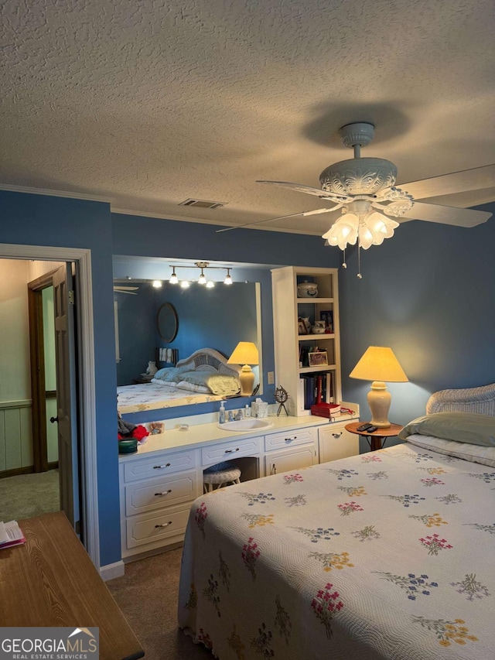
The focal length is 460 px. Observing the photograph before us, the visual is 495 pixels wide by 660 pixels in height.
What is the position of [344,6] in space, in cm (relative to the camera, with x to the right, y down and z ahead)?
(26, -88, 125)

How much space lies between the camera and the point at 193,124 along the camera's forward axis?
6.34ft

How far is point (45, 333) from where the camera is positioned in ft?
17.1

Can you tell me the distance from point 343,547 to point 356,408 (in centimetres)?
255

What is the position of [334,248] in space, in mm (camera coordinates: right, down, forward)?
(843, -787, 4445)

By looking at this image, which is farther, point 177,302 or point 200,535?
point 177,302

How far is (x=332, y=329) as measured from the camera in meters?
4.38

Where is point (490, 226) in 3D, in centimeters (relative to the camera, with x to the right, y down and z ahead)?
(173, -74, 327)

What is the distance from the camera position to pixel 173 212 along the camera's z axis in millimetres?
3357

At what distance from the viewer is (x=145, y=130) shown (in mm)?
1967

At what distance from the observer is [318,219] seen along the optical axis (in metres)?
3.78

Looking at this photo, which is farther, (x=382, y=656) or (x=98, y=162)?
(x=98, y=162)

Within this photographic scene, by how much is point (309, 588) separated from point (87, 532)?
5.89 feet

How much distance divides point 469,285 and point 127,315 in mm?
2589

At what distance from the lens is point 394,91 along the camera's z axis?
1.70m

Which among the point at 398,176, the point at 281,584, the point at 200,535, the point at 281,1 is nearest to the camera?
the point at 281,1

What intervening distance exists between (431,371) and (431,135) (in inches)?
80.9

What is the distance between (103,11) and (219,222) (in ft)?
8.03

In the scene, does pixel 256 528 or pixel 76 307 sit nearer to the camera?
pixel 256 528

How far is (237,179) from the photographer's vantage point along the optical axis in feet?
8.73

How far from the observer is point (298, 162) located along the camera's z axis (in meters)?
2.45

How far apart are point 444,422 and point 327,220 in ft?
5.97

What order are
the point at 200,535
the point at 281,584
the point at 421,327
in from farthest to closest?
the point at 421,327 → the point at 200,535 → the point at 281,584
